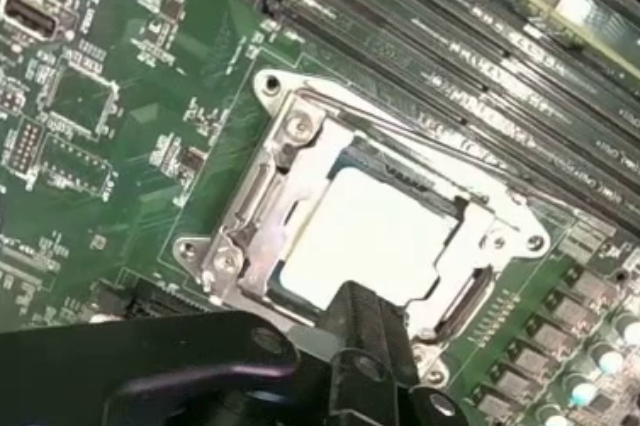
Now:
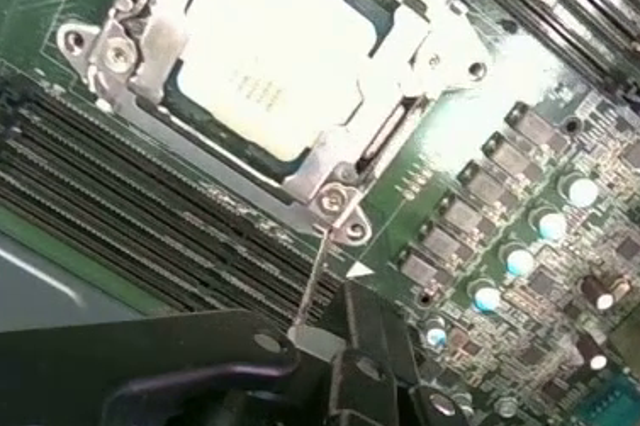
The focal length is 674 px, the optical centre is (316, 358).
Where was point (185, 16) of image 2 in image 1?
[285, 227]
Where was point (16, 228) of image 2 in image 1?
hidden
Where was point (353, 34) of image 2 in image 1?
[430, 229]
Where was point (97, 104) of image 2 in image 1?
[209, 298]
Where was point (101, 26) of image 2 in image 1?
[210, 237]
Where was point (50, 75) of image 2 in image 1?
[165, 277]
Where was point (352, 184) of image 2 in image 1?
[432, 343]
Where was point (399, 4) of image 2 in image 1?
[468, 202]
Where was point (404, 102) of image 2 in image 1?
[474, 274]
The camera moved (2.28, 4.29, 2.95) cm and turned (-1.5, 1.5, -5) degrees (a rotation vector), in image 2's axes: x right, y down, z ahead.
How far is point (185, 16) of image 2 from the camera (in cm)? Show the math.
Match in image 1: (285, 227)
Lens distortion: small
Corrected for the turn = (285, 227) rotated by (1.5, -1.5, 5) degrees = (279, 205)
Parallax in y = 205 - 16 = 189 px
Pixels from centre = 205 - 358 = -153 px
Depth = (focal length · move down - pixels from centre · move ahead) / parallax = (674 · 4.29 - (-153) · 2.95) / 189 = (2891.46 - (-451.35)) / 189 = 3342.81 / 189 = 17.7 cm
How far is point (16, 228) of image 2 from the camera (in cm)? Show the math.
Match in image 1: hidden, so can't triangulate
Depth by eye ≈ 20.8 cm
